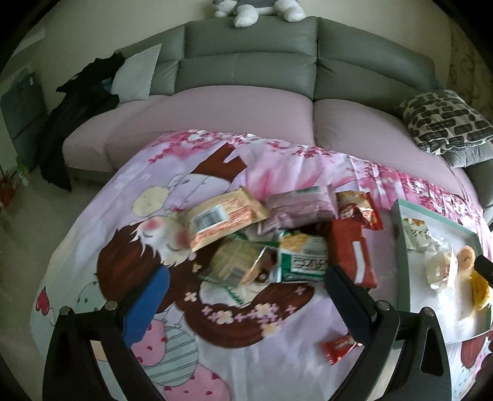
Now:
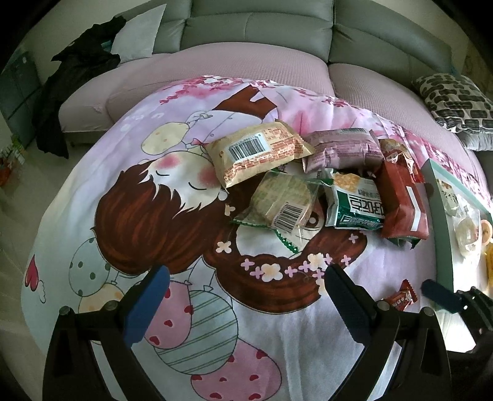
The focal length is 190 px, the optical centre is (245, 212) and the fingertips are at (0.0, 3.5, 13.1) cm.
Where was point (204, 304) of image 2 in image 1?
[174, 336]
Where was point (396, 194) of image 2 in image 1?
[338, 253]
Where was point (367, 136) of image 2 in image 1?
[319, 195]
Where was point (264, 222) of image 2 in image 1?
[218, 280]
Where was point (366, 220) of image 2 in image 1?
[309, 276]
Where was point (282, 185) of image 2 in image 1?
[234, 250]
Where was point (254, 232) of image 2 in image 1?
[213, 286]
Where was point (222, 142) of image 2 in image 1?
[189, 214]
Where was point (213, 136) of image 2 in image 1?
[188, 202]
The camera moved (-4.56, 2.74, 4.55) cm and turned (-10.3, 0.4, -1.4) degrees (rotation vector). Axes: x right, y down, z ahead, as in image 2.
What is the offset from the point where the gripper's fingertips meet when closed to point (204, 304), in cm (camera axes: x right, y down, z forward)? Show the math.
Match in image 1: (174, 336)
Lens distortion: too large to triangulate
Depth by eye ≈ 13.1 cm
Right of the camera ≈ -3.2 cm
Down from the camera ≈ 7.0 cm
From the fingertips = (right, down, depth) − fingertips = (-3.2, 7.0, 13.1) − (0.0, 3.5, 13.1) = (-3.2, 3.5, 0.0) cm
Between the fingers? no
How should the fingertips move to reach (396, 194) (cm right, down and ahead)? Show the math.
Match in image 1: (338, 253)
Lens distortion: too large to triangulate
Depth by eye ≈ 13.0 cm
Right of the camera ≈ 13.6 cm
Down from the camera ≈ -1.6 cm
From the fingertips = (right, down, depth) − fingertips = (13.6, -1.6, 13.0) − (0.0, 3.5, 13.1) = (13.6, -5.1, -0.1) cm
Between the fingers? no
